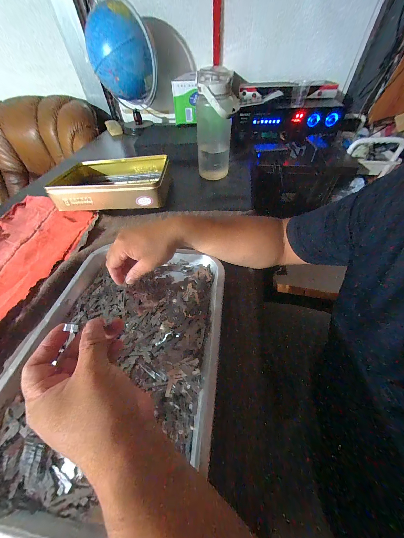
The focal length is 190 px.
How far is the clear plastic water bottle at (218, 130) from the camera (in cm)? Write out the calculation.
Edge pixels: (217, 66), (217, 180)
Real size: about 33.5 cm
Apparent size = 180 - 66 = 114 px
Distance = focal length * real size / apparent size = 190 * 33.5 / 114 = 55.8 cm
